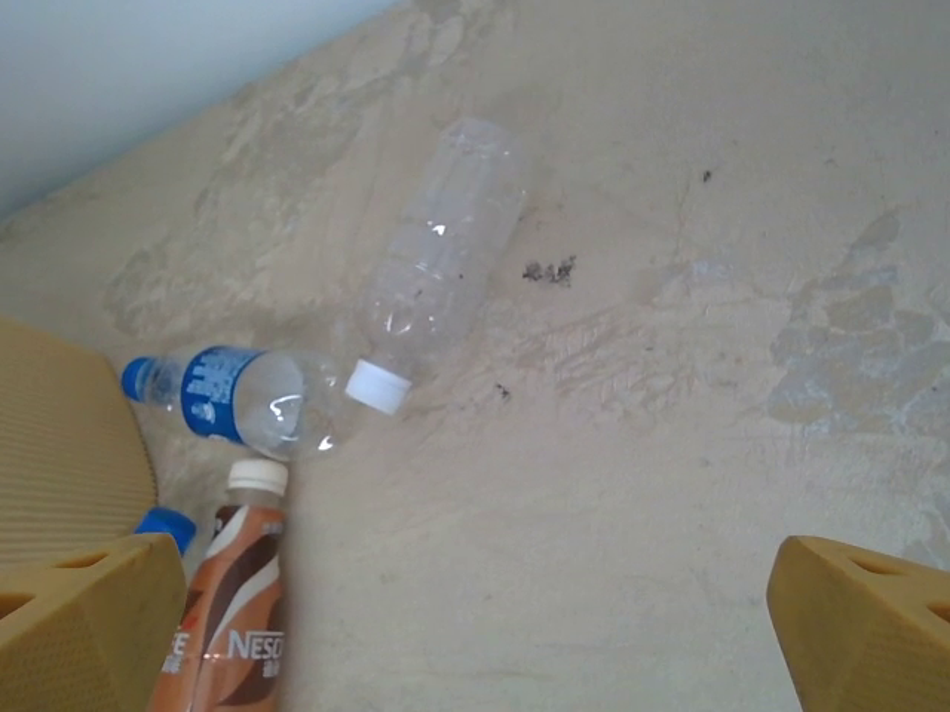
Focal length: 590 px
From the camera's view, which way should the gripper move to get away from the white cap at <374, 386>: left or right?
right
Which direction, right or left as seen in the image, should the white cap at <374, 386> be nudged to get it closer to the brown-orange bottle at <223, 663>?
left
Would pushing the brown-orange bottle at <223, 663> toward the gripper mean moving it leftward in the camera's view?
no
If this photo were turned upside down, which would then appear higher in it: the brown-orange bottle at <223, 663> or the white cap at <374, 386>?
the brown-orange bottle
